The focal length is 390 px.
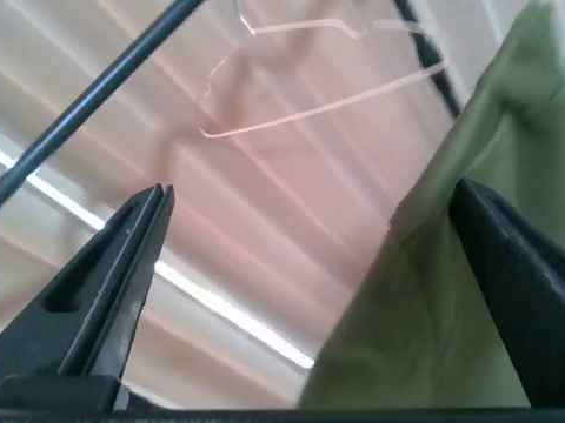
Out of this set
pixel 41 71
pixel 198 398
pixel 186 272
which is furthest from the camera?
pixel 198 398

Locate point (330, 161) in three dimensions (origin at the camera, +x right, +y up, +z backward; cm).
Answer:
(10.3, 10.9, -84.0)

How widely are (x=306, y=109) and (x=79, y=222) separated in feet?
1.52

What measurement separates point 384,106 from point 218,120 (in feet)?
1.28

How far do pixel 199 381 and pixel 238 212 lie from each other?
0.42 m

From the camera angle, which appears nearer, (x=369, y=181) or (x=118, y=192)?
(x=118, y=192)

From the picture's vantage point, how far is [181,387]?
85.0 centimetres

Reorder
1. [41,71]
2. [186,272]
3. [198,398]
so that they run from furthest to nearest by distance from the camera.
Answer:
[198,398]
[186,272]
[41,71]

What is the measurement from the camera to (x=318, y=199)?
85.6 cm

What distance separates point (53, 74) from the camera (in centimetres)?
55.6

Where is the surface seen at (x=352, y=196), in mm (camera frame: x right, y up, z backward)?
(163, 35, -902)

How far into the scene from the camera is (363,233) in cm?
95.6

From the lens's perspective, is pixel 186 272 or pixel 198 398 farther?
pixel 198 398

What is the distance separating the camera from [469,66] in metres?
0.95

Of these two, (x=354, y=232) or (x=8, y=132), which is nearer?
(x=8, y=132)

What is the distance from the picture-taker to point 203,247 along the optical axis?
0.76 metres

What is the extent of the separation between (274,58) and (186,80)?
6.64 inches

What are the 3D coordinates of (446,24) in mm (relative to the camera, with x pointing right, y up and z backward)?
(374, 429, -871)

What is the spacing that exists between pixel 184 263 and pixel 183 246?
0.03 meters

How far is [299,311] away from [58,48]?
0.72 m

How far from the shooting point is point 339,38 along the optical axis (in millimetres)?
759

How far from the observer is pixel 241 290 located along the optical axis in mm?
817

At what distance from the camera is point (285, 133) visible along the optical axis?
2.512 feet
